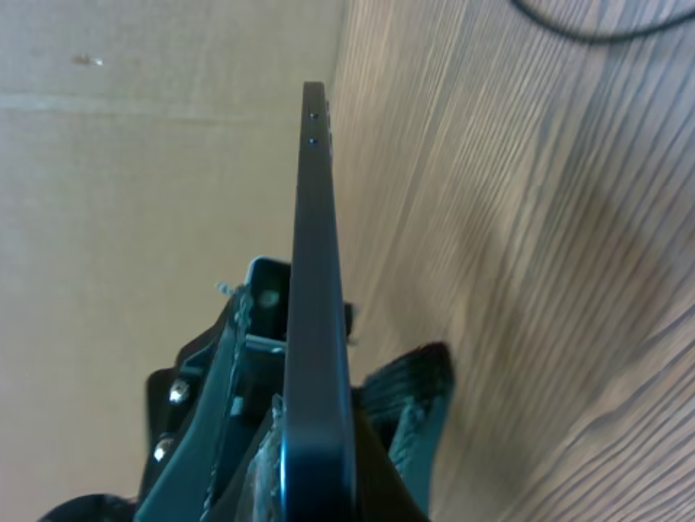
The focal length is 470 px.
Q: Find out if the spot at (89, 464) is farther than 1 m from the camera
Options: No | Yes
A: No
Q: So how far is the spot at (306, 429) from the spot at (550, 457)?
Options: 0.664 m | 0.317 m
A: 0.317 m
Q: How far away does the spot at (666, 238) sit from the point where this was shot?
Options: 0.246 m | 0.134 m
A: 0.246 m
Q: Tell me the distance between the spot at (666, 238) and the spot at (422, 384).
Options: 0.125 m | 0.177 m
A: 0.177 m
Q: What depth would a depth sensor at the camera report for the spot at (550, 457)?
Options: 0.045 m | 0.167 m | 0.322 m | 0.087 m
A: 0.322 m
